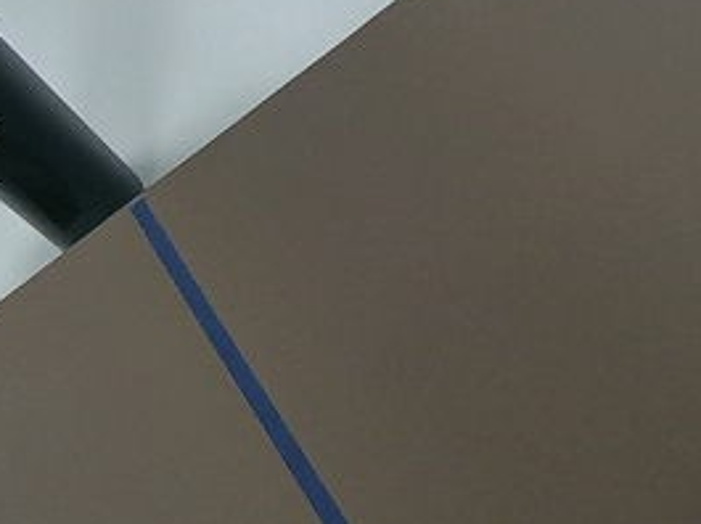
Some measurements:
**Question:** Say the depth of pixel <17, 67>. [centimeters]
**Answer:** 69.2 centimeters

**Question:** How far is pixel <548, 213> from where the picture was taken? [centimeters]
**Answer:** 60.0 centimeters

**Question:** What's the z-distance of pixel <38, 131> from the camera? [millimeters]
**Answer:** 704 millimeters

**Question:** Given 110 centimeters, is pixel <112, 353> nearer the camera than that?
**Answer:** yes

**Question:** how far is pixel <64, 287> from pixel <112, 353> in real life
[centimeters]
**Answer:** 5.6 centimeters

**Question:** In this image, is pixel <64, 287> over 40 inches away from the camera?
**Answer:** no

